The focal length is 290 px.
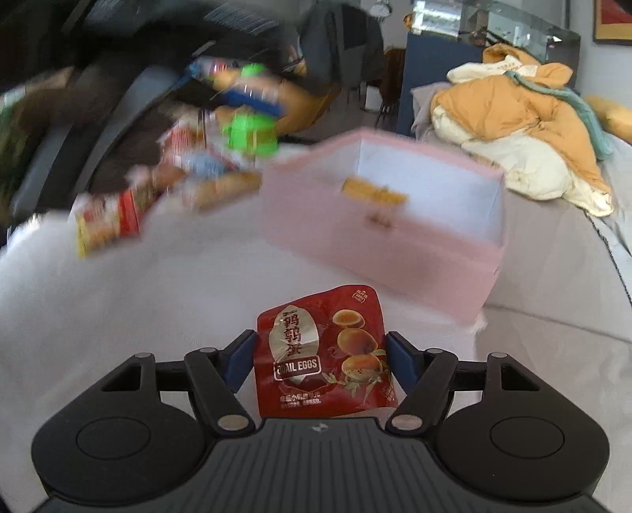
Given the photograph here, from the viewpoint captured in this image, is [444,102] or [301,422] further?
[444,102]

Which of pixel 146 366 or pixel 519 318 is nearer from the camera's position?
pixel 146 366

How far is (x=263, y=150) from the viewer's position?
454mm

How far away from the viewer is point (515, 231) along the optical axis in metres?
0.476

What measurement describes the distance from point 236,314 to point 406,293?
131 millimetres

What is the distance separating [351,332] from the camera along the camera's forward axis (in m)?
0.125

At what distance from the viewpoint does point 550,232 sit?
0.477m

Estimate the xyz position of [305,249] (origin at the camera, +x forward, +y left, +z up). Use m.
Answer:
(0.262, 0.012, 0.014)

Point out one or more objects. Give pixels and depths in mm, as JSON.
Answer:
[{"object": "pink box", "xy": [379, 232], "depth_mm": 210}, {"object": "white table", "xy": [157, 300], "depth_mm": 211}, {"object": "red quail-egg packet", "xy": [323, 355], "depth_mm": 118}]

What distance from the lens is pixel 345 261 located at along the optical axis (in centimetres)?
24.3

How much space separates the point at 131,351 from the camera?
6.76 inches

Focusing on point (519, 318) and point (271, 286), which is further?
point (519, 318)

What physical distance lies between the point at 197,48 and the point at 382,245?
0.188 m

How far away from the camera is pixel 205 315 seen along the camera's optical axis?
8.06 inches

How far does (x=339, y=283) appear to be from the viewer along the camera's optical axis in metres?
0.238

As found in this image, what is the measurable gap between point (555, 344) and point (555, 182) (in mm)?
491

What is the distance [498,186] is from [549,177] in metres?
0.455

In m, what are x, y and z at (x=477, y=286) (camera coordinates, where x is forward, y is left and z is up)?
(0.188, -0.112, -0.014)
